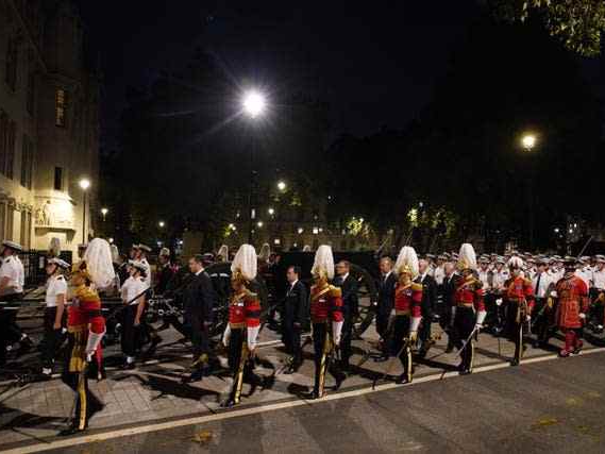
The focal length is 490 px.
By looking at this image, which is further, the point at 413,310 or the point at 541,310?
the point at 541,310

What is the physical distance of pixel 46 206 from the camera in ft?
88.6

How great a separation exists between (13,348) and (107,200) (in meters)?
41.7

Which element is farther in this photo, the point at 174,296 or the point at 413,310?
the point at 174,296

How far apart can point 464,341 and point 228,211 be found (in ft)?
71.8

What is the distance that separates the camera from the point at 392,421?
635 centimetres

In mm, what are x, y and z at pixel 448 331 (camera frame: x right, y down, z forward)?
(3329, 2380, 11103)

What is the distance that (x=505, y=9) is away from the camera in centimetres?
707

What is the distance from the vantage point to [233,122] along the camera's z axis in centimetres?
2874

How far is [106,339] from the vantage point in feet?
36.6

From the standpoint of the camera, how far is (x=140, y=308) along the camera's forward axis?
9302mm

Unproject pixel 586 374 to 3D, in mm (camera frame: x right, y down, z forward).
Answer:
(5283, 2750, 9001)

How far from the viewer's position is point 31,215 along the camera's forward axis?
26.0 m

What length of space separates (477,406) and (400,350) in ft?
5.17

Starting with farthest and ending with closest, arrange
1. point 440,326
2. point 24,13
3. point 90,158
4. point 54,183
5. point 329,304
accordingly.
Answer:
point 90,158, point 54,183, point 24,13, point 440,326, point 329,304

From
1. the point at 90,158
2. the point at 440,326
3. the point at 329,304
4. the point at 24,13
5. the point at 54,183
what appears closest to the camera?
the point at 329,304

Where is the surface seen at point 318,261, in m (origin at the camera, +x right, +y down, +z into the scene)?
(0.26, 0.55, 7.92)

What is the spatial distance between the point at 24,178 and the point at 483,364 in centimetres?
2379

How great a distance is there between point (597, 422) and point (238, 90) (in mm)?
25731

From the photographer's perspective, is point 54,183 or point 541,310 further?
point 54,183

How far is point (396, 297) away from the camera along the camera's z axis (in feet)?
28.0

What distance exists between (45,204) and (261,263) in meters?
18.3

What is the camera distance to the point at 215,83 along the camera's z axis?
29010 mm
